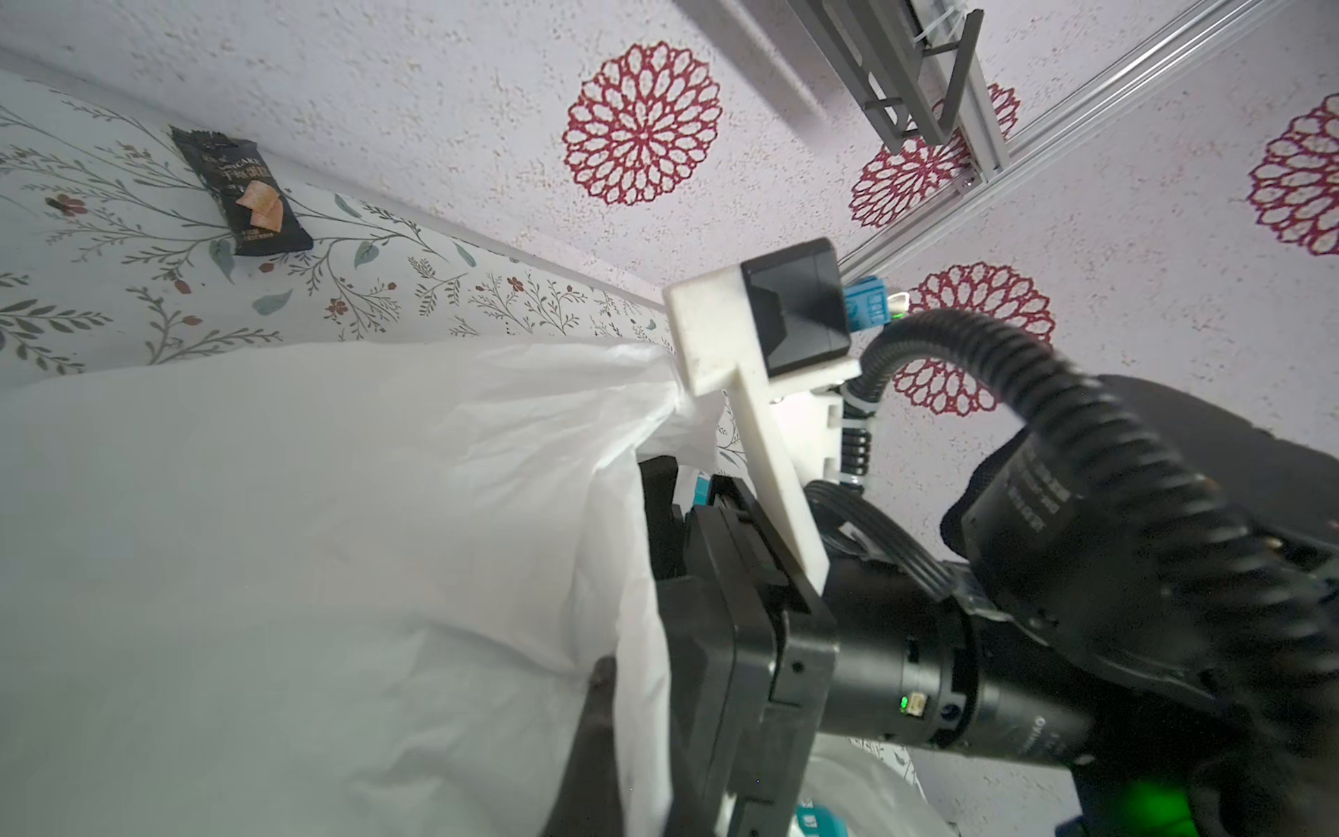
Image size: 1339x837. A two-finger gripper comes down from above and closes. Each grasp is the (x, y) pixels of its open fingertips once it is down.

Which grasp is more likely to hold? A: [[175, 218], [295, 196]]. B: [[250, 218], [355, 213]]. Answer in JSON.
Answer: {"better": "A", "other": "finger_hits_object"}

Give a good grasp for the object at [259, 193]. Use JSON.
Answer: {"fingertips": [[154, 184], [304, 214]]}

